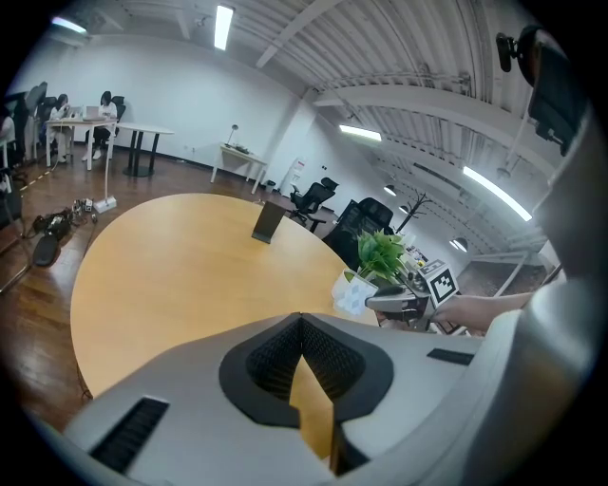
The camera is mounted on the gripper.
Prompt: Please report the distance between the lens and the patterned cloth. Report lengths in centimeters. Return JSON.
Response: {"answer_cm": null}

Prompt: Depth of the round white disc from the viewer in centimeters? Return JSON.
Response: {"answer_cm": null}

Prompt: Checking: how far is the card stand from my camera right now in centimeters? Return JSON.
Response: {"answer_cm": 55.1}

